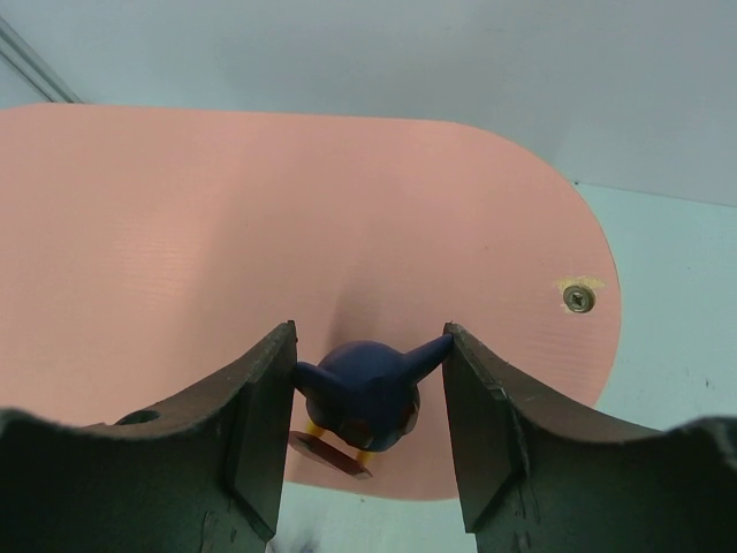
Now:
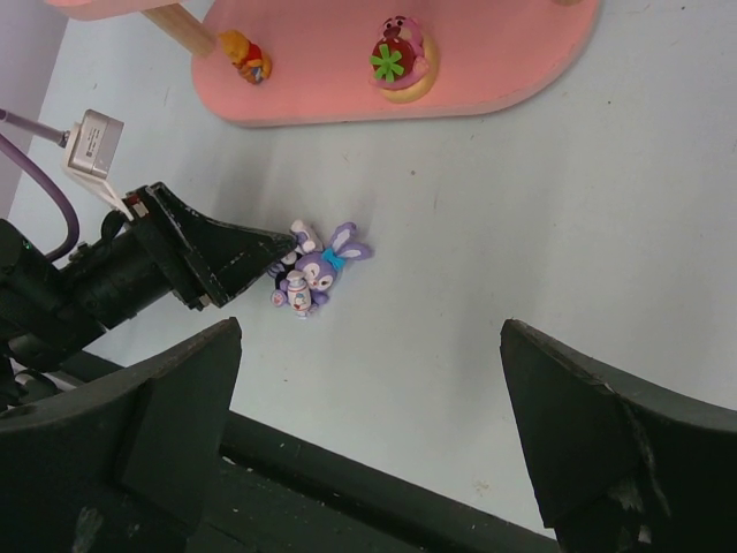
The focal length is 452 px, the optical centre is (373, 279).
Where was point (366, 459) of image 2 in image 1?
out of view
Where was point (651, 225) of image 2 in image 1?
out of view
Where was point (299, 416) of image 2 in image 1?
out of view
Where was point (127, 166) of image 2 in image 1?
hidden
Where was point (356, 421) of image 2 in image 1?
out of view
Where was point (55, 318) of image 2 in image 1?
moved
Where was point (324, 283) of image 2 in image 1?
out of view
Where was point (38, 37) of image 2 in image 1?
out of view
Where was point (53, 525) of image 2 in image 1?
on the gripper
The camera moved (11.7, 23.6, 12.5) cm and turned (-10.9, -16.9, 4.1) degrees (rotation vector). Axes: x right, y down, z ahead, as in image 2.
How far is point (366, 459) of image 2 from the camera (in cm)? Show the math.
In image 1: out of view, so can't triangulate
Depth by eye ≈ 36.5 cm
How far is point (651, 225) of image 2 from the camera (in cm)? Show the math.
In image 1: out of view, so can't triangulate
Depth by eye ≈ 31.0 cm
